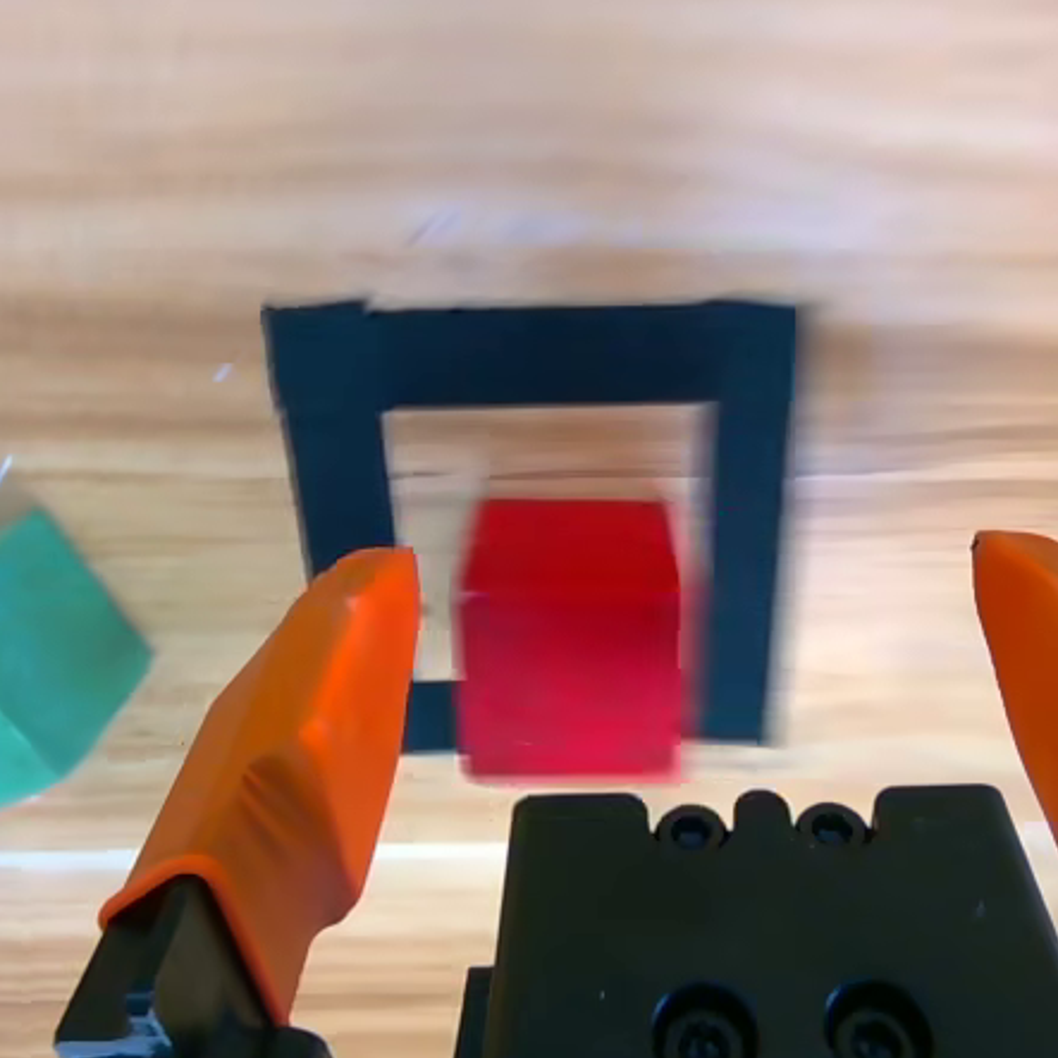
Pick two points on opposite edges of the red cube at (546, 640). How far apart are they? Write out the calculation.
Physical size: about 3.7 cm
Opposite edges: (459, 640), (679, 640)
Size in the image = 679 - 459 = 220 px
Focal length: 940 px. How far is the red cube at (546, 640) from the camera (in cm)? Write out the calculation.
Distance = focal length * physical size / size in the image = 940 * 3.7 / 220 = 15.8 cm
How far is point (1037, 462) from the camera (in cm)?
19.4
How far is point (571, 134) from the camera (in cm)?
16.4
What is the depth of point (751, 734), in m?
0.219
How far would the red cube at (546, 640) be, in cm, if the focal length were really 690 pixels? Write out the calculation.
Distance = focal length * physical size / size in the image = 690 * 3.7 / 220 = 11.6 cm
